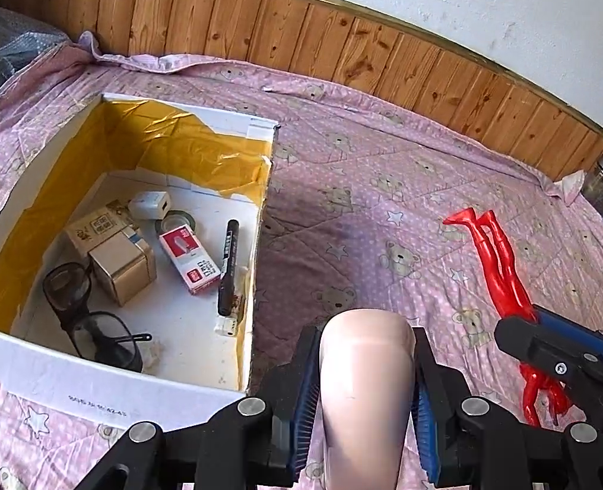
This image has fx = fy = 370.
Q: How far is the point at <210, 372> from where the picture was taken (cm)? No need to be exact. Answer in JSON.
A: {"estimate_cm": 31}
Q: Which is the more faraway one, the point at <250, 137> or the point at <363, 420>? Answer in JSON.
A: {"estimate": "point at <250, 137>"}
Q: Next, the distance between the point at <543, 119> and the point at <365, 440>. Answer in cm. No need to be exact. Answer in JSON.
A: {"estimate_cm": 89}
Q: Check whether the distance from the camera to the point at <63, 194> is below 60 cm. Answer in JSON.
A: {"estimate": true}
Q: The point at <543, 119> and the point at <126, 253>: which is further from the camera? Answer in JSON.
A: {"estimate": "point at <543, 119>"}
